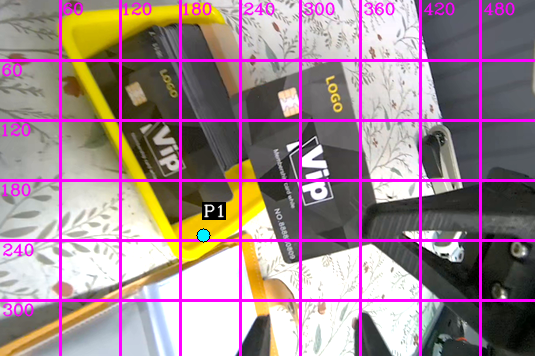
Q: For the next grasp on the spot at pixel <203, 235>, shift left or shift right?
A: Left.
